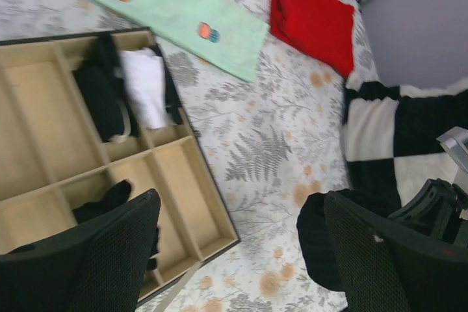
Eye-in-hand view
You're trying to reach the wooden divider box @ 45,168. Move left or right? left
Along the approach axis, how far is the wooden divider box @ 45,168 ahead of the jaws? 10.5 centimetres
